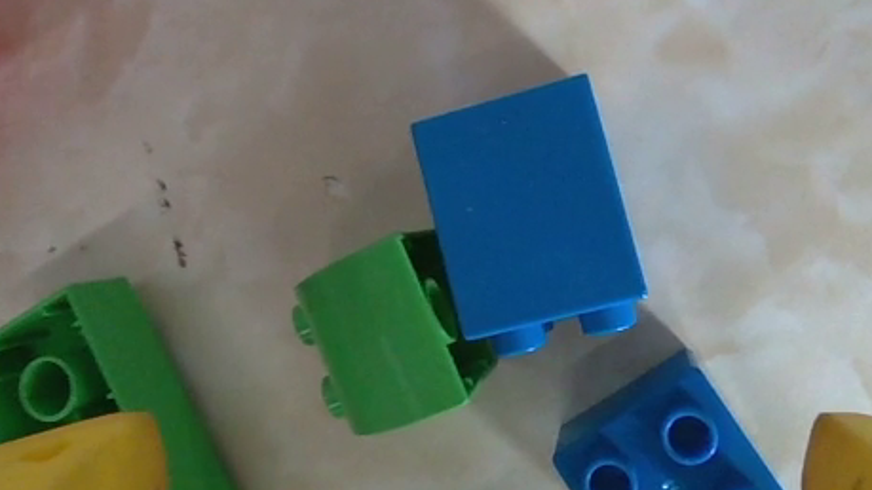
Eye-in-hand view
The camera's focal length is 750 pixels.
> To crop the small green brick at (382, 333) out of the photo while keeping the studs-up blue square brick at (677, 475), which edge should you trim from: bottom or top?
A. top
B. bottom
A.
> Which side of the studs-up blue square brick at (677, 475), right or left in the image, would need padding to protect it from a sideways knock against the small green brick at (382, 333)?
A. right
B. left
B.
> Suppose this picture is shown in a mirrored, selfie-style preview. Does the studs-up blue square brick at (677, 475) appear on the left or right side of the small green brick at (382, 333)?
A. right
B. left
B.
